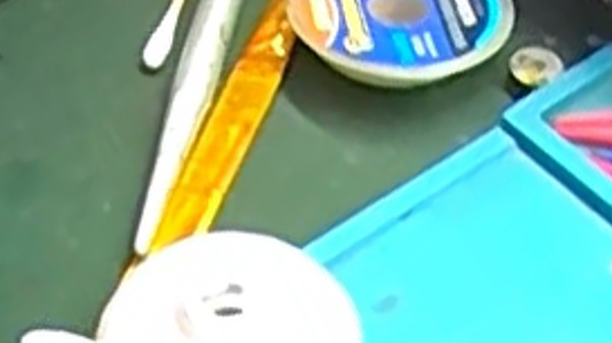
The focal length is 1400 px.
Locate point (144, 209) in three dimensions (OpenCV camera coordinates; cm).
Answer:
(-3.1, 0.7, 26.8)

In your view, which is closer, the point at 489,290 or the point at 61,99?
the point at 489,290

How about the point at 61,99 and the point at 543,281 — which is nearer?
the point at 543,281

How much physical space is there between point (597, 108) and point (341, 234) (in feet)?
0.195

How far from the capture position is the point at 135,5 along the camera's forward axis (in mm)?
304

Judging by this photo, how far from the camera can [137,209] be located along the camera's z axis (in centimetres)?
27.0

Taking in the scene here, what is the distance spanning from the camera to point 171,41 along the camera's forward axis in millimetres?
299

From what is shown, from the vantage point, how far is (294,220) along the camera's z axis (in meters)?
0.270

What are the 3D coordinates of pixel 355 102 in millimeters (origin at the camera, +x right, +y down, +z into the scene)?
(10, -14, 288)

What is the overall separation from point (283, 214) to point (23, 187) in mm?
53

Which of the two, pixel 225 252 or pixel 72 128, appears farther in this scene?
pixel 72 128

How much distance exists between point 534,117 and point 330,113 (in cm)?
4.1

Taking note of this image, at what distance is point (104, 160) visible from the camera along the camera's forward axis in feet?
0.918

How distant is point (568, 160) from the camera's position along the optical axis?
0.277 metres

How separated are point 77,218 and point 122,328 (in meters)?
0.036

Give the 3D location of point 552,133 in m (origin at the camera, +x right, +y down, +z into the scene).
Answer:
(0.049, -0.008, 0.280)

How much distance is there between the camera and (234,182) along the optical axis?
0.275 meters

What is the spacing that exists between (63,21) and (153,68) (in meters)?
0.027

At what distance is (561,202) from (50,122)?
0.342ft

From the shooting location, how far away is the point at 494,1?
29.1 centimetres

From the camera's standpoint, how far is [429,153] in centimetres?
27.7
